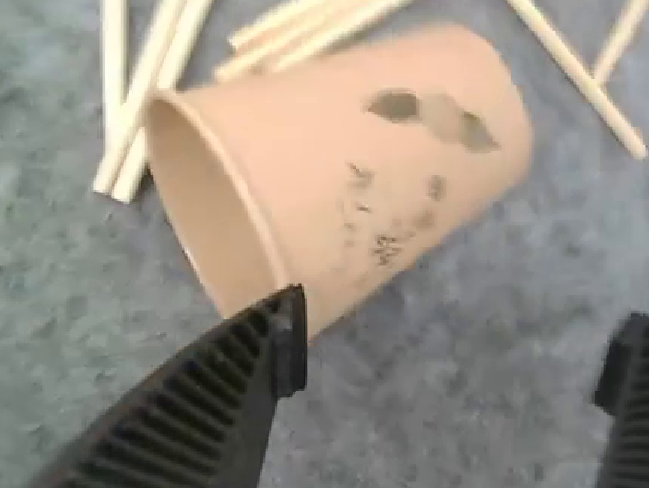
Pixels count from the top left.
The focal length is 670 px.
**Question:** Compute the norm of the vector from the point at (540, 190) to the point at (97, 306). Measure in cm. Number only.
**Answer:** 15.3

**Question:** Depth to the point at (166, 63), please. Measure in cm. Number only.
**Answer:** 19.8

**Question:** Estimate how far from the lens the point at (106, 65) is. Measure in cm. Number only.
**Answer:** 19.4

